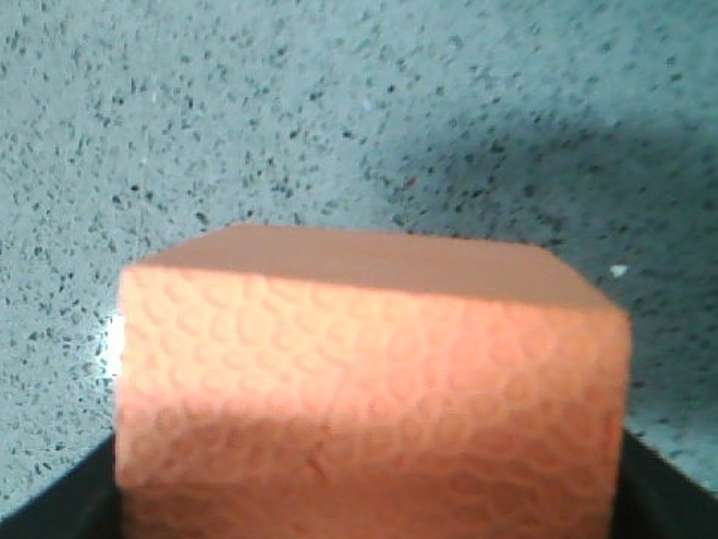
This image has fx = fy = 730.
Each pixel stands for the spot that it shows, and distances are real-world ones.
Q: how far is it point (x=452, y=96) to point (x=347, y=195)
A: Approximately 39 mm
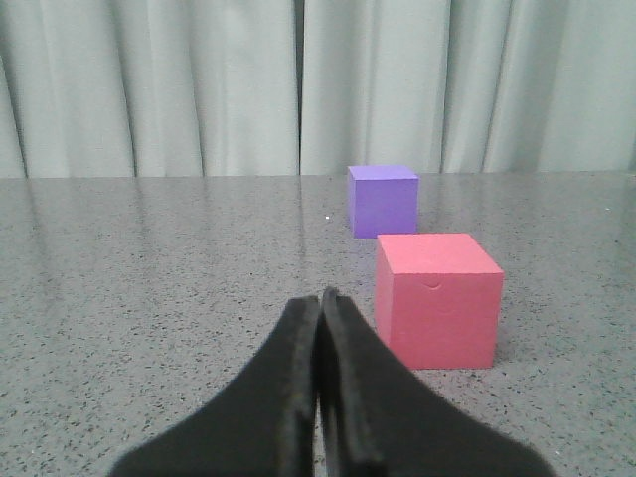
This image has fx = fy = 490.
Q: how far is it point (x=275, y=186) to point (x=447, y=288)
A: Approximately 435 mm
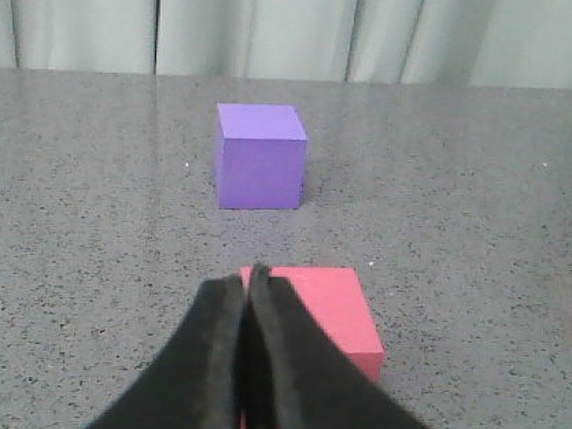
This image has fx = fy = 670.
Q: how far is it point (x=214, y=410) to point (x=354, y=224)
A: Approximately 429 mm
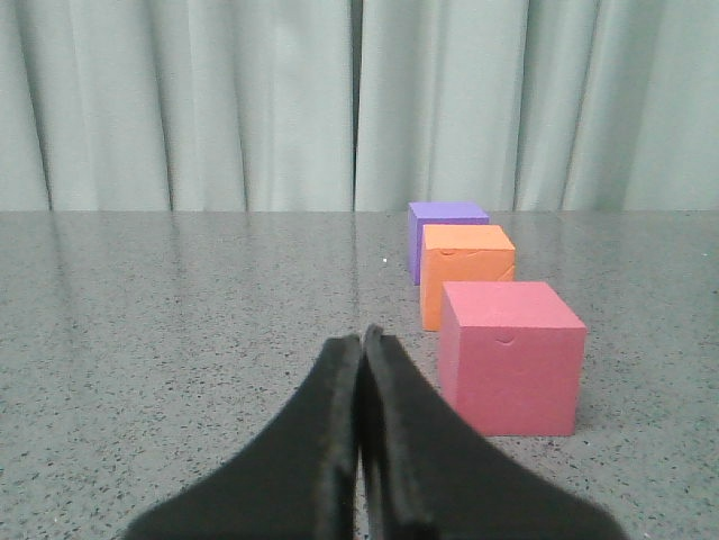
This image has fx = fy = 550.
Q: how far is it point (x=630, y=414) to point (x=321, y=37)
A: Approximately 544 mm
